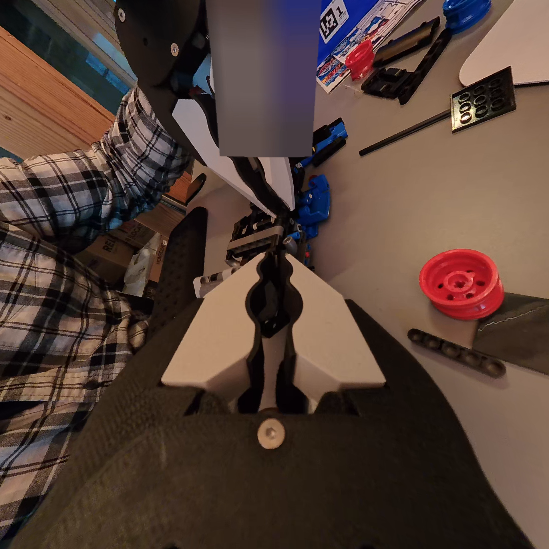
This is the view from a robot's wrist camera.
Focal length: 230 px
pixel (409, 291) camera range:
14.3 centimetres
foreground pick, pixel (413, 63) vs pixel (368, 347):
pixel (368, 347)
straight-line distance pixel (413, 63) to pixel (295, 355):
30.7 centimetres
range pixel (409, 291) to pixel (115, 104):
509.4 centimetres
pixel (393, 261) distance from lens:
15.8 centimetres
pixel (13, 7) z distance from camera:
280.1 centimetres
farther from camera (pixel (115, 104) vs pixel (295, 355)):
pixel (115, 104)
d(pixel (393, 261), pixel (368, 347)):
10.4 centimetres
